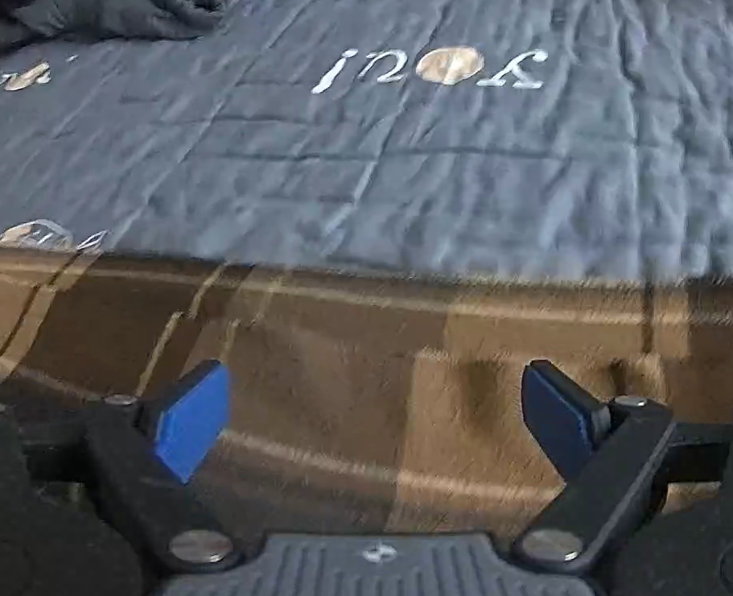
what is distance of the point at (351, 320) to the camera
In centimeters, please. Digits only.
32.2
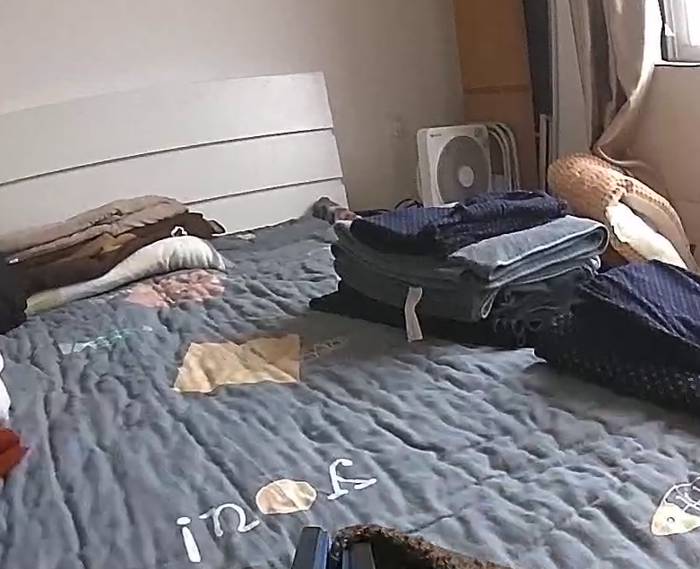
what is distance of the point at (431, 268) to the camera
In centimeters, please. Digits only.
94.6
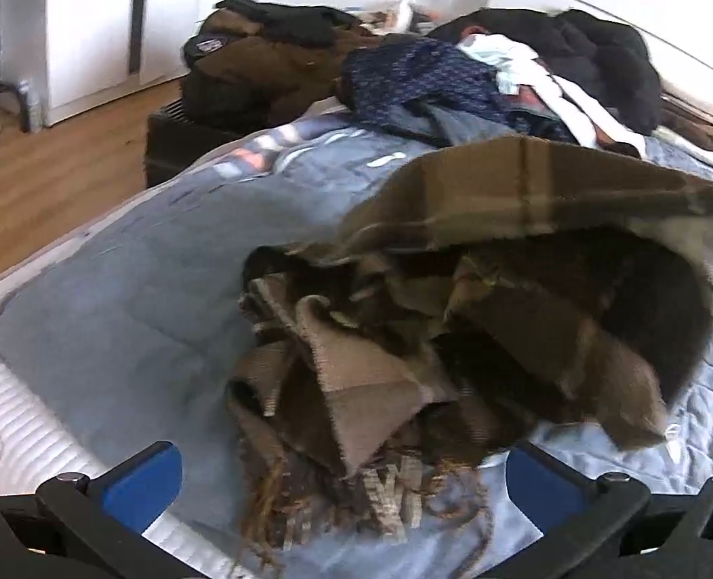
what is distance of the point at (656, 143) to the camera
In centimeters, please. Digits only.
125.1
